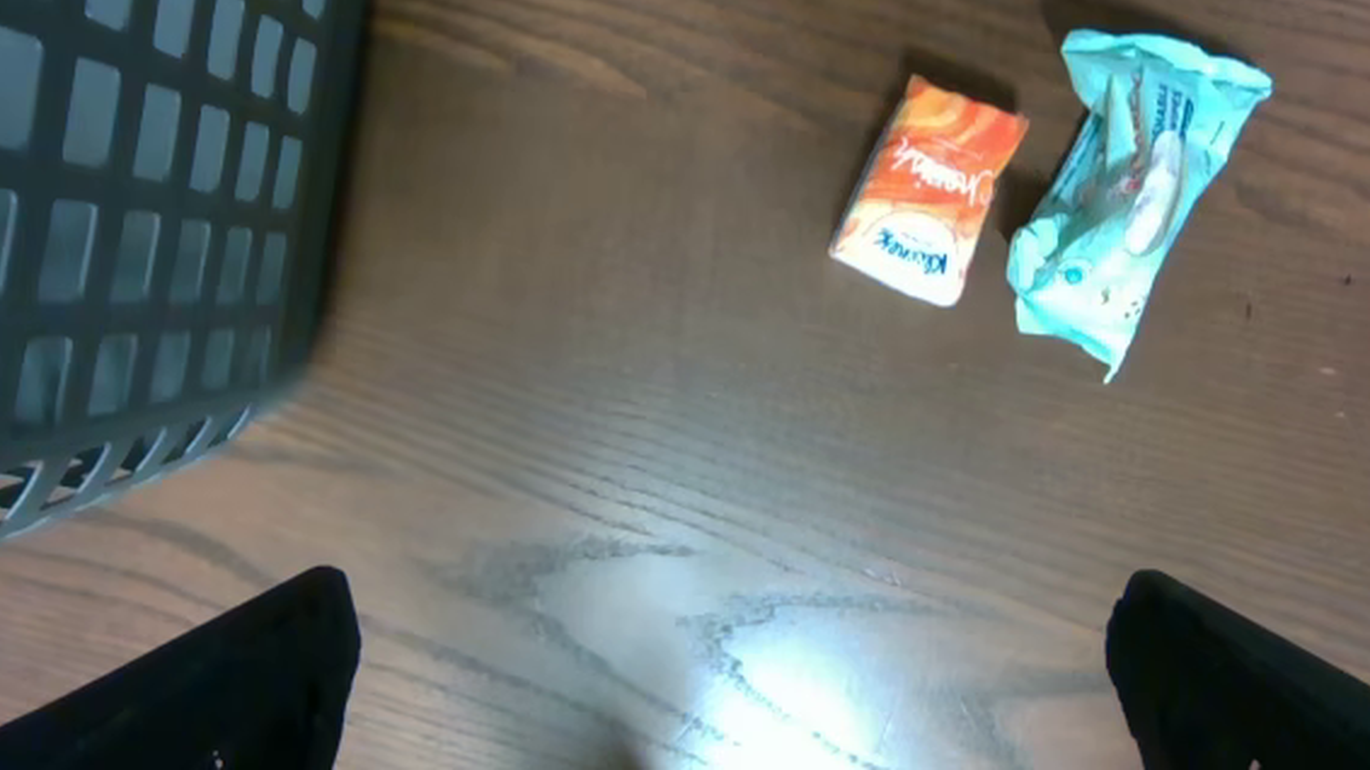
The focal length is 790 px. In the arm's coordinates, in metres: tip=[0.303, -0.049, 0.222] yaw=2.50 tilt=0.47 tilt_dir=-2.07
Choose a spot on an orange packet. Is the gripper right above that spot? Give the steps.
Orange packet: pixel (908, 233)
Going straight down, the gripper lands at: (766, 421)
Offset right in the picture ≈ 0.052 m
Offset up in the picture ≈ 0.073 m
Picture right, in the arm's axes = (cos(yaw), sin(yaw)) = (cos(2.50), sin(2.50)) = (-0.801, 0.598)
Picture up, in the arm's axes = (-sin(yaw), cos(yaw)) = (-0.598, -0.801)
Move = offset right × picture right + offset up × picture up = 0.052 × (-0.801, 0.598) + 0.073 × (-0.598, -0.801) = (-0.085, -0.027) m
Target = tip + move = (0.303, -0.049) + (-0.085, -0.027) = (0.218, -0.076) m
Length of the move = √((-0.085)² + (-0.027)²) = 0.089 m
Lined up (within 0.02 m)? 0.089 ≥ 0.02, so no
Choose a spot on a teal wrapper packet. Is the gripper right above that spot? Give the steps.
Teal wrapper packet: pixel (1172, 95)
Going straight down, the gripper lands at: (766, 421)
Offset right in the picture ≈ 0.141 m
Offset up in the picture ≈ 0.119 m
Picture right, in the arm's axes = (cos(yaw), sin(yaw)) = (cos(2.50), sin(2.50)) = (-0.801, 0.598)
Picture up, in the arm's axes = (-sin(yaw), cos(yaw)) = (-0.598, -0.801)
Move = offset right × picture right + offset up × picture up = 0.141 × (-0.801, 0.598) + 0.119 × (-0.598, -0.801) = (-0.184, -0.011) m
Target = tip + move = (0.303, -0.049) + (-0.184, -0.011) = (0.119, -0.060) m
Length of the move = √((-0.184)² + (-0.011)²) = 0.184 m
Lined up (within 0.02 m)? 0.184 ≥ 0.02, so no
